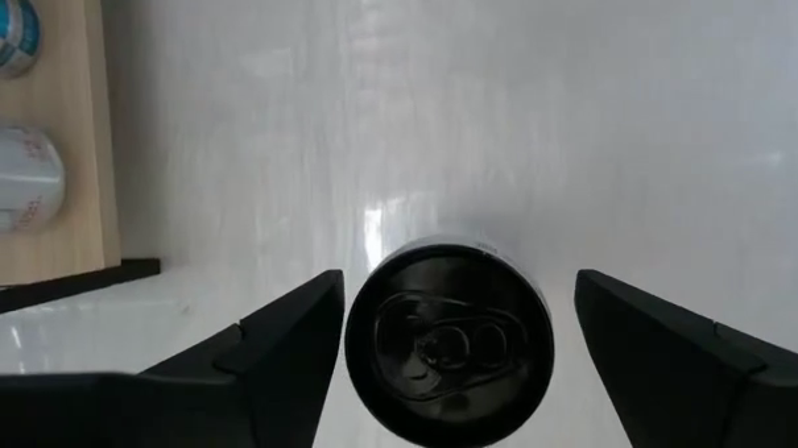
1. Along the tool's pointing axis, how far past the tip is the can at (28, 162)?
Looks like 12.5 cm.
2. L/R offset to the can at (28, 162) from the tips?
Best guess: 22.0 cm to the left.
